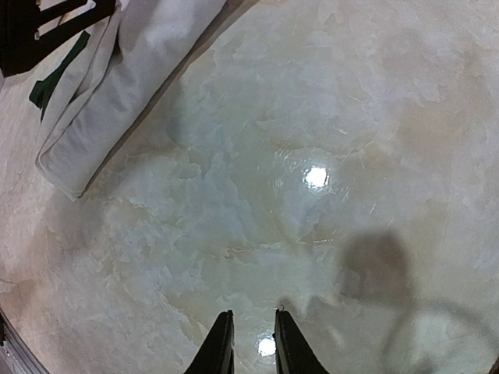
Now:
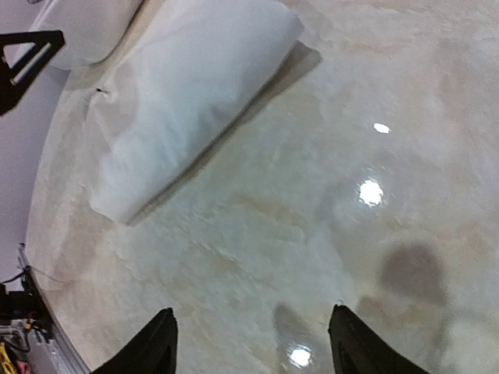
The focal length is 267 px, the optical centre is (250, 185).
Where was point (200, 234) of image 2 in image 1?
[113, 189]
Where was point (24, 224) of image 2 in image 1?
out of view
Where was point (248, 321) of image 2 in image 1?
[159, 266]
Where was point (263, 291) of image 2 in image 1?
[168, 230]
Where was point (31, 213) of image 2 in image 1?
out of view
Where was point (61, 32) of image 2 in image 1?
moved
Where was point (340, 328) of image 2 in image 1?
on the gripper
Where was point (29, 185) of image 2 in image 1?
out of view
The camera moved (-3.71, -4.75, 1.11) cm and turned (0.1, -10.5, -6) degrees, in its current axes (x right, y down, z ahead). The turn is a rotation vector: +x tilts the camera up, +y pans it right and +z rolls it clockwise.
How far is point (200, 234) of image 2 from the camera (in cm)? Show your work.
Match in image 1: (113, 189)
Lens distortion: too large to triangulate
Depth by eye: about 21.7 cm
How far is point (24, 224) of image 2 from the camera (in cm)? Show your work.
Match in image 1: out of view, so can't triangulate
Depth by eye: about 52.4 cm
